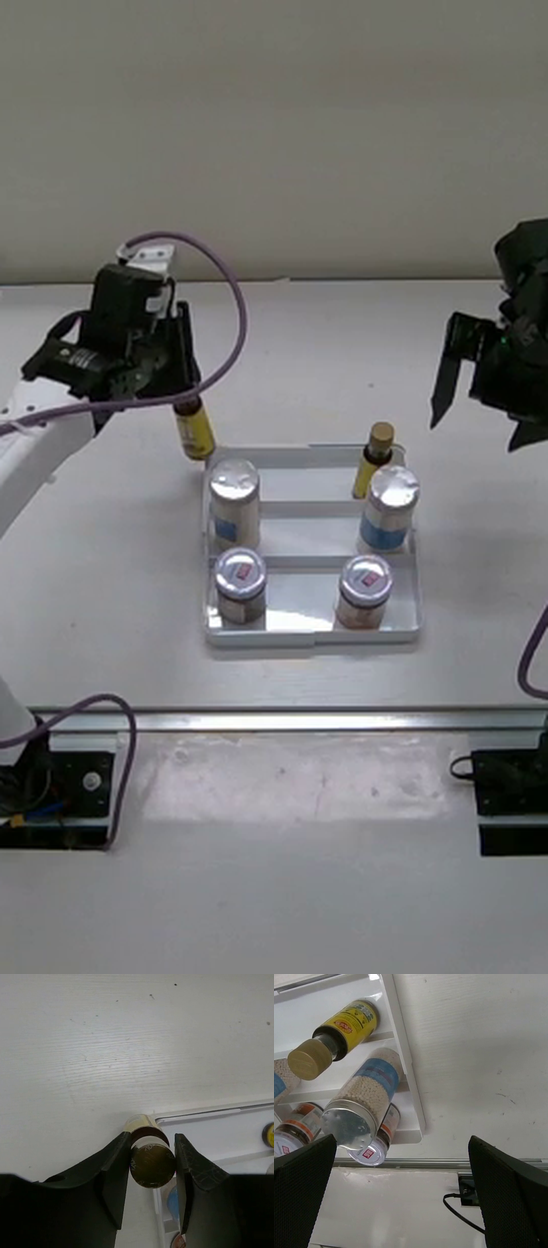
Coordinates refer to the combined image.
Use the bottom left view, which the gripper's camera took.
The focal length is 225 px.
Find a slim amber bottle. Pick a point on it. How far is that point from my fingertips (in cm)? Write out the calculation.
Where the fingertips would meet: at (152, 1138), depth ~ 14.9 cm
Slim amber bottle: at (152, 1167), depth ~ 13.4 cm
Ahead = object depth - fingertip depth = 13.4 - 14.9 = -1.5 cm
Right of the fingertips ~ 0.0 cm
Down from the fingertips ~ 1.6 cm
Straight-line distance = sqrt(ahead**2 + right**2 + down**2) = sqrt((-1.5)**2 + 0.0**2 + 1.6**2) = 2.2 cm
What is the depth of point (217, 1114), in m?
0.318
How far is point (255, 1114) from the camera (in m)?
0.375
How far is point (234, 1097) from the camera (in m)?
0.373
